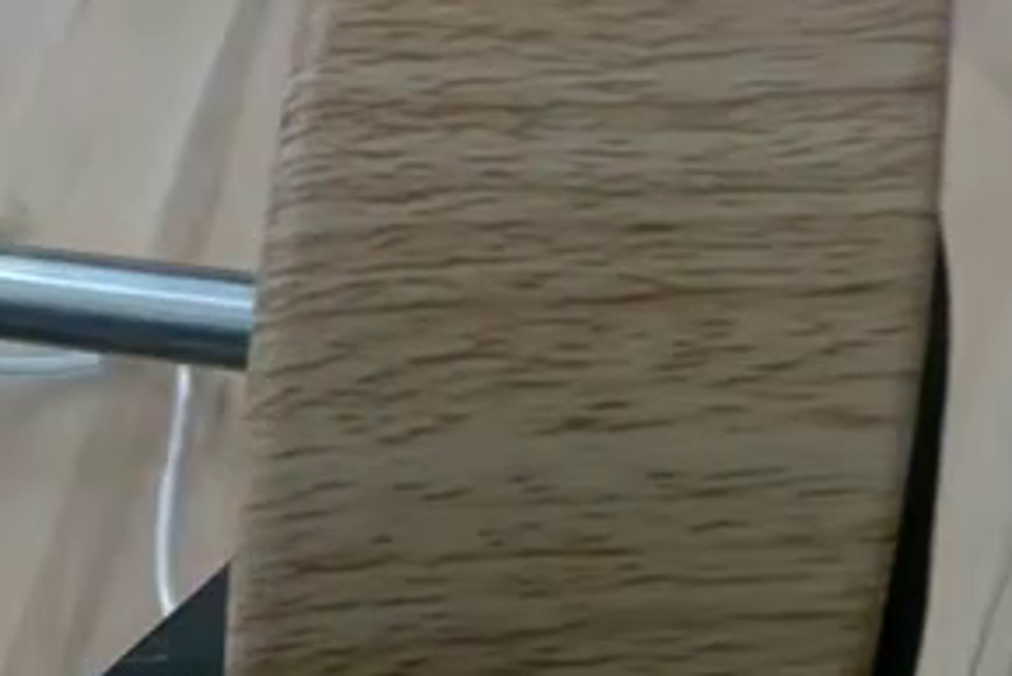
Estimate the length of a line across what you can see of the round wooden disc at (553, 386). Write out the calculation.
Real size ≈ 3.8 cm
Edge pixels: (255, 360), (914, 418)
Apparent size = sqrt((914 - 255)^2 + (418 - 360)^2) = 662 px
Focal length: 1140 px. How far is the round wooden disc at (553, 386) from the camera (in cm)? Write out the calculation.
Depth = focal length * real size / apparent size = 1140 * 3.8 / 662 = 6.5 cm
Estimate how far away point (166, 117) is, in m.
0.317
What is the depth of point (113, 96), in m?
0.318
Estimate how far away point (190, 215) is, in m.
0.315
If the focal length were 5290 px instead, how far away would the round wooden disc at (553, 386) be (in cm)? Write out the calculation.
Depth = focal length * real size / apparent size = 5290 * 3.8 / 662 = 30.4 cm
